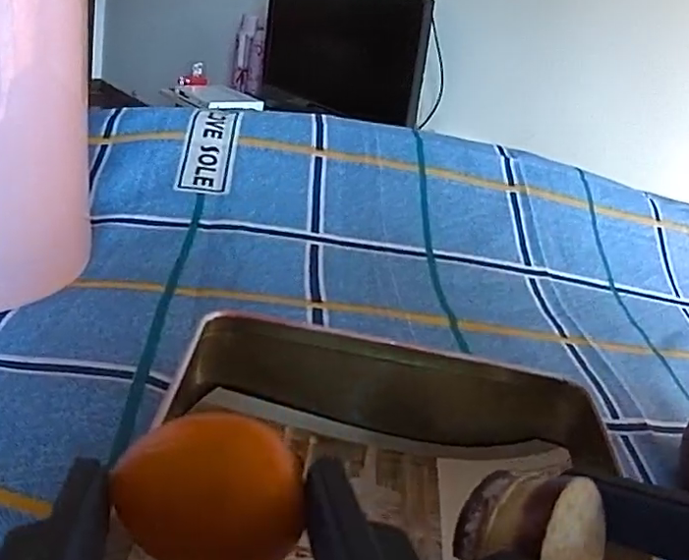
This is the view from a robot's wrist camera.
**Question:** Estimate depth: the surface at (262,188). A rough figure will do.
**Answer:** 16 inches

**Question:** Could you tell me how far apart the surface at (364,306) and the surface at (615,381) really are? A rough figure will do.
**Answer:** 6 inches

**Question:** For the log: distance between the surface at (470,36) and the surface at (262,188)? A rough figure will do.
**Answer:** 58 inches

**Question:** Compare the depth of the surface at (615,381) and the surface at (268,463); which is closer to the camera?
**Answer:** the surface at (268,463)

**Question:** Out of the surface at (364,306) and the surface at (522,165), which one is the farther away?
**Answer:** the surface at (522,165)

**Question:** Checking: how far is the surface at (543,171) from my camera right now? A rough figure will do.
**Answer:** 19 inches

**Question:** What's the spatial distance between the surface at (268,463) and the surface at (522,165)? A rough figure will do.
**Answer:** 17 inches

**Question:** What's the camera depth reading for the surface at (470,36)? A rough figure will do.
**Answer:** 65 inches

